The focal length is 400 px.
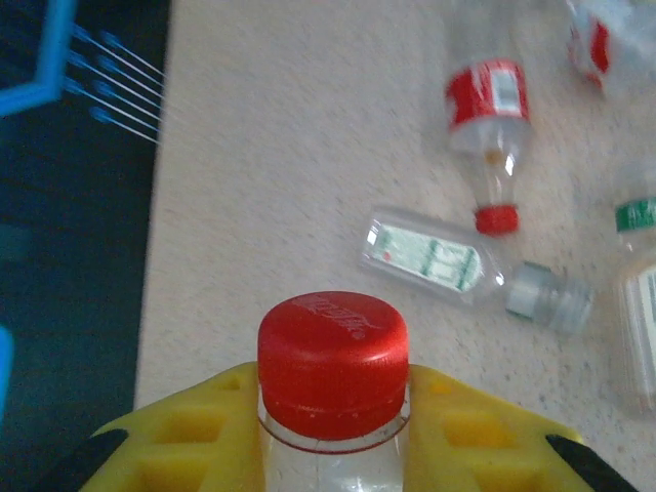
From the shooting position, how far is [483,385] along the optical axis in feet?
1.017

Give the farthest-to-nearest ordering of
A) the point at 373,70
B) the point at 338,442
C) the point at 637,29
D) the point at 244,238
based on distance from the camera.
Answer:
1. the point at 244,238
2. the point at 373,70
3. the point at 637,29
4. the point at 338,442

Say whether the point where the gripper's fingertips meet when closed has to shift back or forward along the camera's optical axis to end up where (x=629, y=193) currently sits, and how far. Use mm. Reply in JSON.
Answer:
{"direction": "forward", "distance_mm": 160}

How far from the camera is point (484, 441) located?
0.071 m

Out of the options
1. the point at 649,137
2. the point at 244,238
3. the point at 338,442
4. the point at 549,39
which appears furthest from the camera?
the point at 244,238

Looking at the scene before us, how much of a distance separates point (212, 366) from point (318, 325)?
403mm

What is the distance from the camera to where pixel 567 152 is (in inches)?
12.40

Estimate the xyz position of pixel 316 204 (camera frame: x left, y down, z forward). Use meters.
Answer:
(0.012, -0.043, 0.418)

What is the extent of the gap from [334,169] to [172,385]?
12.19 inches

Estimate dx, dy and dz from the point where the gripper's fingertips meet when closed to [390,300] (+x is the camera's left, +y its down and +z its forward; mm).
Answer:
(-55, 16, 267)

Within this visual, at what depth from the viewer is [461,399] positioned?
0.244 feet

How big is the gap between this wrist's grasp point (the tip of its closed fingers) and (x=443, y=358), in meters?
0.260

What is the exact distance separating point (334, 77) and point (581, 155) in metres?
0.259

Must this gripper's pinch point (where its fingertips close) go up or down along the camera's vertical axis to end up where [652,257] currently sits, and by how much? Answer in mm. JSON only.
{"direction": "up", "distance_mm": 27}

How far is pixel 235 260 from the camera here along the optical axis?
0.454 metres

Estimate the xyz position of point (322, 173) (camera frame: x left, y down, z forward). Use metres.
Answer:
(0.006, -0.076, 0.422)

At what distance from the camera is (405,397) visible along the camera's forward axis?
0.251ft

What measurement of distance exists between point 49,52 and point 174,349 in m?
0.368

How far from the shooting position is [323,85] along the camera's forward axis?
0.445 m

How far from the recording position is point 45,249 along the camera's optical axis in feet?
1.378

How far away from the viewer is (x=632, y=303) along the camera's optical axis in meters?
0.231

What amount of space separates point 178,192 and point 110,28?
0.769 ft

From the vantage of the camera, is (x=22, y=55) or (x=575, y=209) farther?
(x=22, y=55)

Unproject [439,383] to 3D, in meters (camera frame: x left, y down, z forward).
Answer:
(-0.023, 0.028, 0.081)

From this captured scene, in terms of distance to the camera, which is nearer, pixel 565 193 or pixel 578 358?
pixel 578 358
